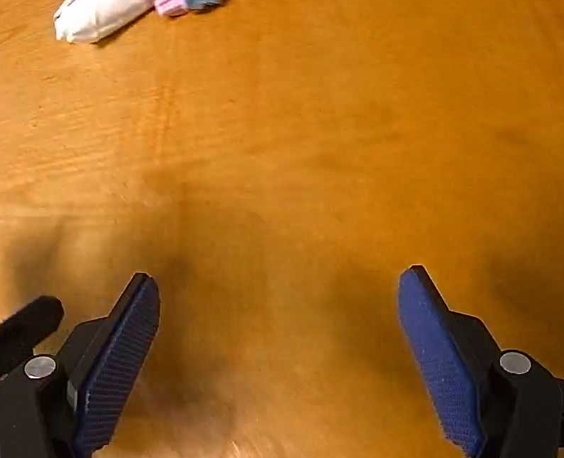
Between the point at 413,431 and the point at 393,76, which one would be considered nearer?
the point at 413,431

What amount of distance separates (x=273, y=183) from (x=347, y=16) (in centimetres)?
11.8

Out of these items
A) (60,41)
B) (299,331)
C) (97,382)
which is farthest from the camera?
(60,41)

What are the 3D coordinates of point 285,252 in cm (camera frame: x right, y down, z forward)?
(0.1, 1.1, 19.6)

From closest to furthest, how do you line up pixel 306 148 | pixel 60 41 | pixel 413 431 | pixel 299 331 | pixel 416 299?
pixel 416 299
pixel 413 431
pixel 299 331
pixel 306 148
pixel 60 41

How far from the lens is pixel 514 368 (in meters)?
0.076

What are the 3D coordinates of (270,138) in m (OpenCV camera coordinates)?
(-0.006, -0.046, 0.219)

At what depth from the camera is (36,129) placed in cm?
26.1

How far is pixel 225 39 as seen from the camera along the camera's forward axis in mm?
253

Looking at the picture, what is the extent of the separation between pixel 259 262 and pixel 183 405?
0.074 meters

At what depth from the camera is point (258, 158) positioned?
216 mm

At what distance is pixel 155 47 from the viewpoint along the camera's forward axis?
0.868 feet

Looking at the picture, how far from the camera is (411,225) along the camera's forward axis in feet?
0.618

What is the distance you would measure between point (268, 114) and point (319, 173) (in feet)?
0.151

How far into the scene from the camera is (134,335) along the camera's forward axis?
98 mm

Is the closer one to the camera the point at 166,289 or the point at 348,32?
the point at 166,289

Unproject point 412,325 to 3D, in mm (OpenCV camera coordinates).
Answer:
(34, 26, 109)

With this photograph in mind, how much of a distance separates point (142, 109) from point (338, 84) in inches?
4.56

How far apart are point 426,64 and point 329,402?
0.579 feet

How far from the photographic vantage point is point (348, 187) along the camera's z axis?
201 millimetres

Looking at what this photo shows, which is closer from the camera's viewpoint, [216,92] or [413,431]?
[413,431]

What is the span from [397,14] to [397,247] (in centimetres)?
14.5

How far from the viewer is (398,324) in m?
0.175
